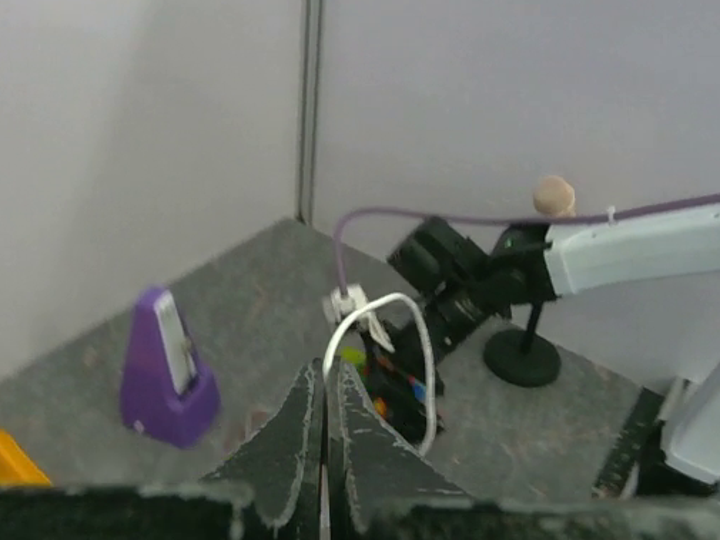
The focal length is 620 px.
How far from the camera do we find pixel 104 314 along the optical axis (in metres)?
0.935

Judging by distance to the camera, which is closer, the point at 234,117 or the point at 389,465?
the point at 389,465

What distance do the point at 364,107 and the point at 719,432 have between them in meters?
0.730

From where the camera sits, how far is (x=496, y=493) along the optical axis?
0.071m

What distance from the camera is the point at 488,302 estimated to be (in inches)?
23.68

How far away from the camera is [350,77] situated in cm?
106.3

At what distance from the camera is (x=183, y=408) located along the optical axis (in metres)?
0.729

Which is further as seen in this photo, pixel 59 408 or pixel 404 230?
pixel 404 230

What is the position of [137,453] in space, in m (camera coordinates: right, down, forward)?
(-0.277, 0.229, 0.743)

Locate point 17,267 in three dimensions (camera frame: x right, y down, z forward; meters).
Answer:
(-0.447, -0.004, 0.778)

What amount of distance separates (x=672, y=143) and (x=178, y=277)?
2.519 ft

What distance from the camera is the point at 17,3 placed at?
65.8 centimetres

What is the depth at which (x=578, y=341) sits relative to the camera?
1.025 m

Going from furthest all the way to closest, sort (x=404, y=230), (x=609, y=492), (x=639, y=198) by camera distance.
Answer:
(x=404, y=230) → (x=639, y=198) → (x=609, y=492)

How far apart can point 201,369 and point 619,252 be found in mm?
508

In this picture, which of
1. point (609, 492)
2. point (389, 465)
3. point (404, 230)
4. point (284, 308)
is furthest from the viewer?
point (404, 230)

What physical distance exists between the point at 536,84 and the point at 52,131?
652 mm

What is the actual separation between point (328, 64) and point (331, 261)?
344 mm

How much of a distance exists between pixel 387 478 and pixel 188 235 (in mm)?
991

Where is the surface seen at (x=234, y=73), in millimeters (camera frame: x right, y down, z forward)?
(-198, -308, 963)

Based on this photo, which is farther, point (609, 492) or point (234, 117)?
point (234, 117)

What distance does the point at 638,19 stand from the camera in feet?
2.557

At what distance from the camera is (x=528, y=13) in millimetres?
852
